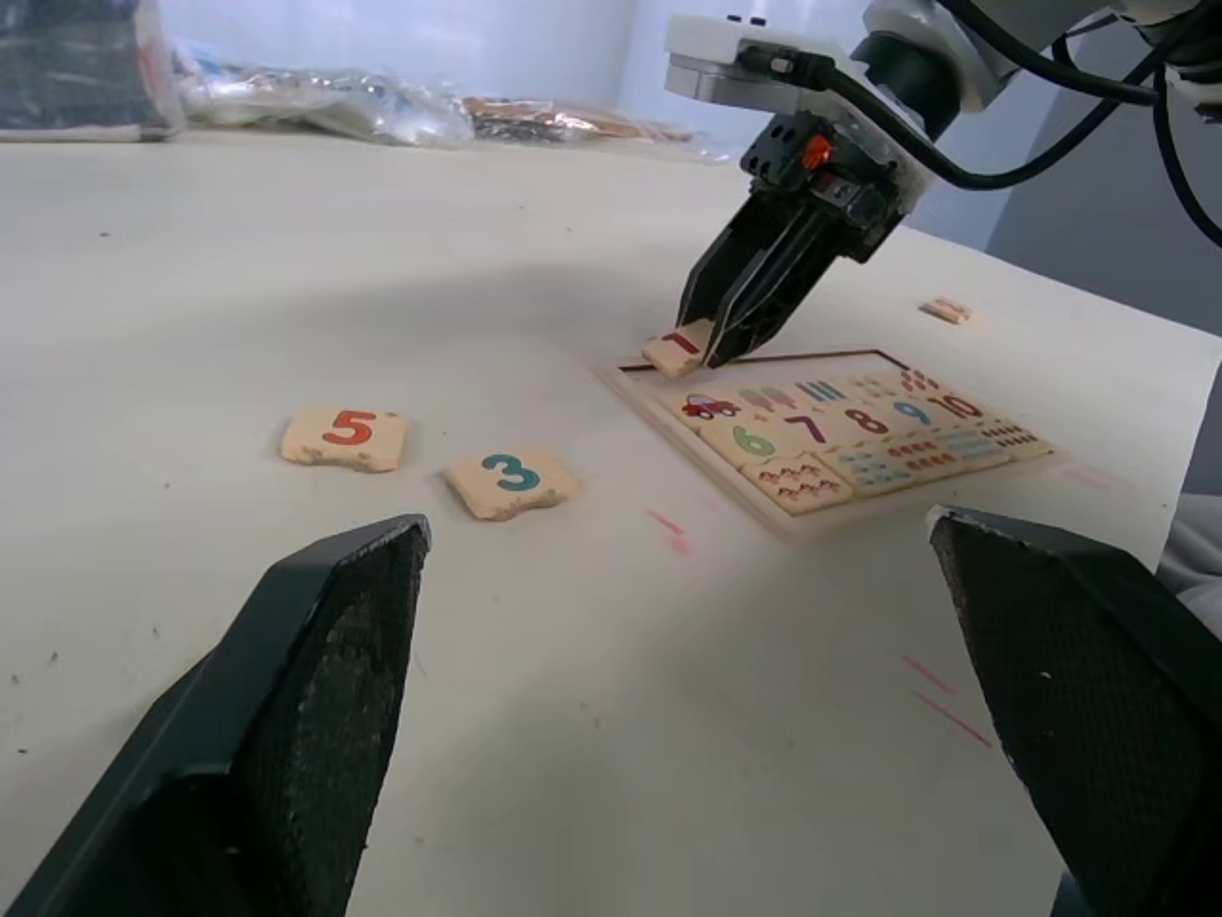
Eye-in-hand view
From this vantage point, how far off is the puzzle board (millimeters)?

~309 mm

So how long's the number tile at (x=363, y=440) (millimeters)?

~35 mm

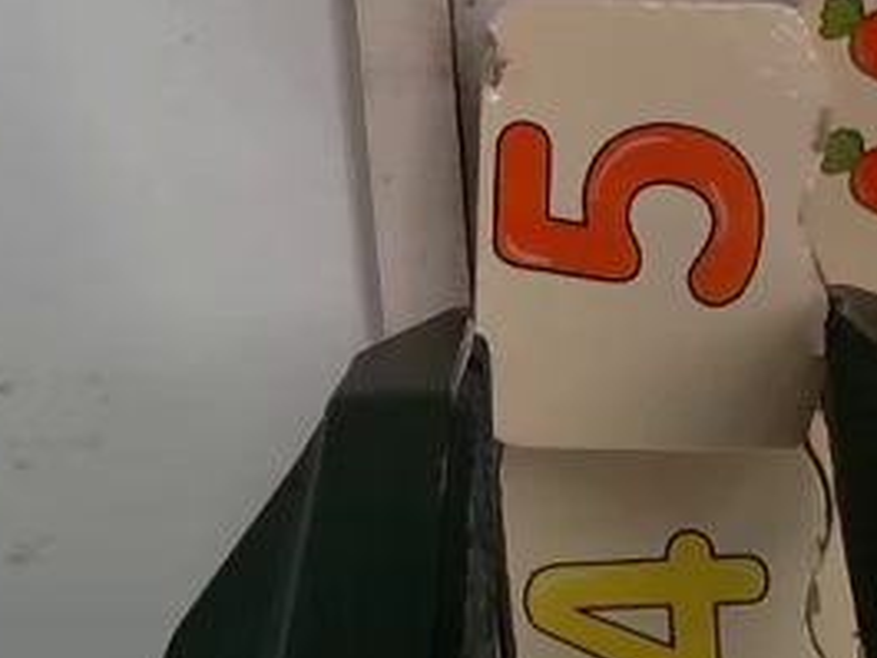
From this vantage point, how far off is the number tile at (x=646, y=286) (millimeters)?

~99 mm

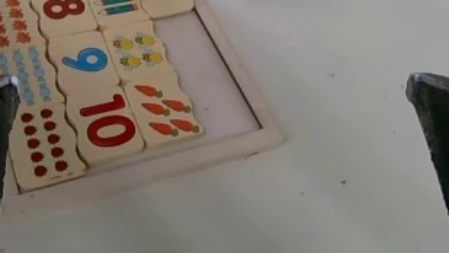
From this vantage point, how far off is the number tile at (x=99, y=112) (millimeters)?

~254 mm

